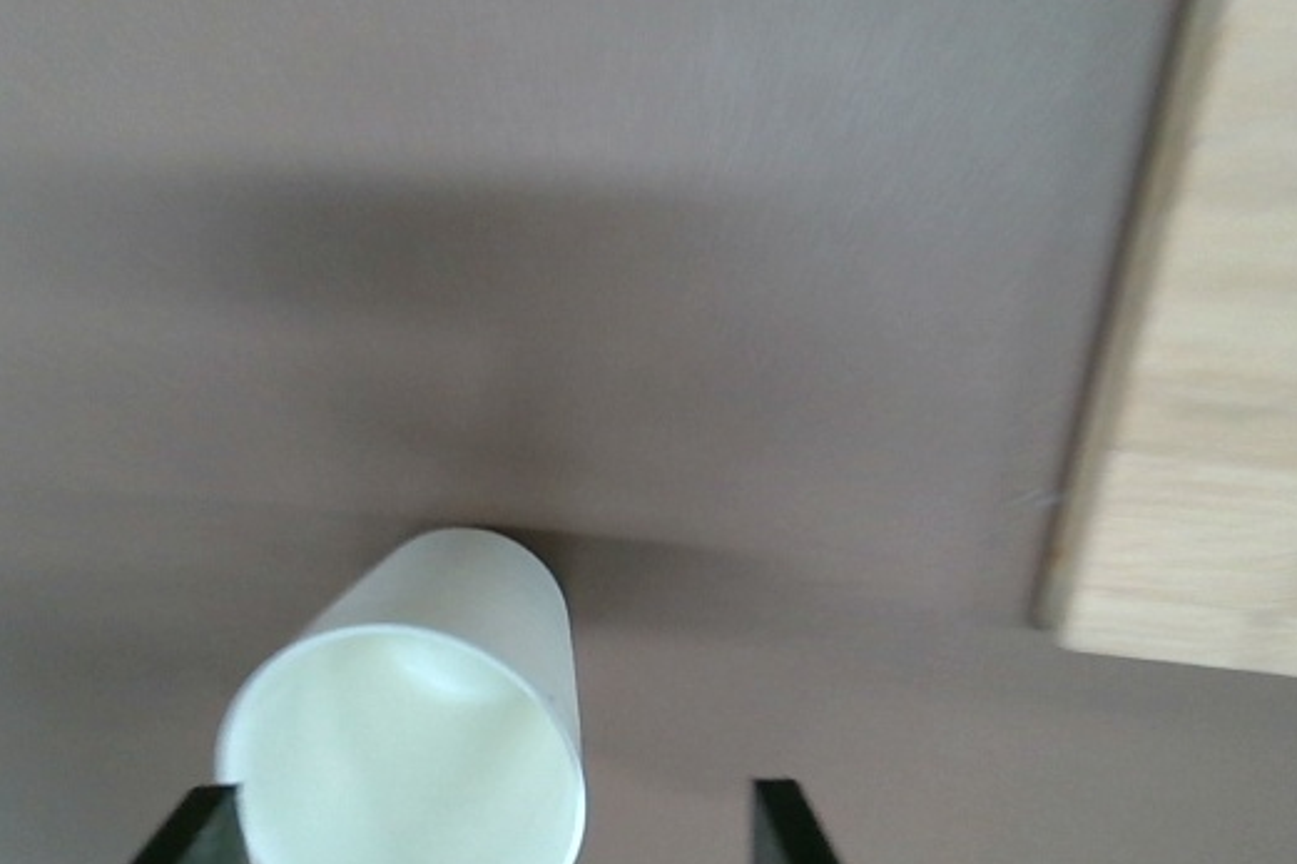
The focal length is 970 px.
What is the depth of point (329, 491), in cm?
25.9
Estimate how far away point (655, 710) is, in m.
0.270
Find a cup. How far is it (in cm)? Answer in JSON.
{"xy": [414, 748], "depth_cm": 25.2}
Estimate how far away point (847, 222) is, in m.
0.228
